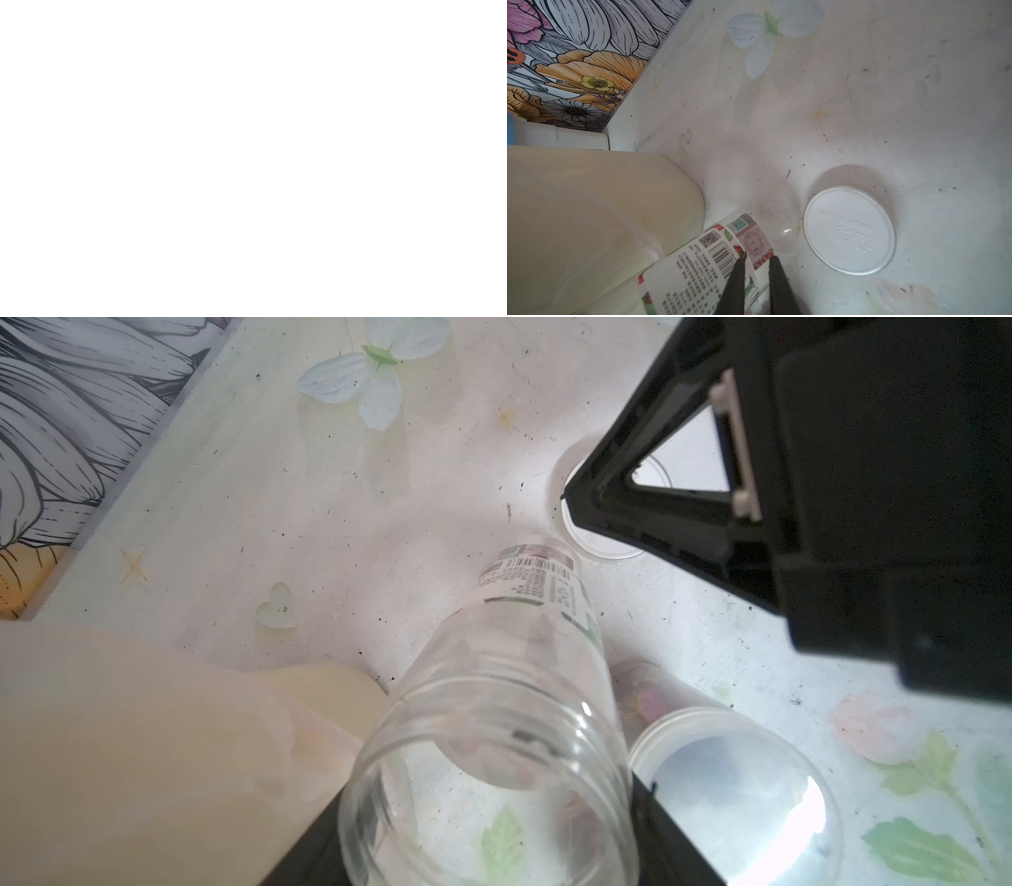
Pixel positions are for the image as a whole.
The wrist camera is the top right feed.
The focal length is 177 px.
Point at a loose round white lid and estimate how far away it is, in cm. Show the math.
Pixel: (849, 231)
Opposite edges: (813, 253), (885, 209)
Apparent size = sqrt((885 - 813)^2 + (253 - 209)^2) = 84 px
Actual size ≈ 6.9 cm
Distance from the camera = focal length * actual size / apparent size = 177 * 6.9 / 84 = 14.5 cm
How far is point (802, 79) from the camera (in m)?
0.17
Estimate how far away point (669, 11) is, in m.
0.30
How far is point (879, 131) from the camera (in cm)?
13.6
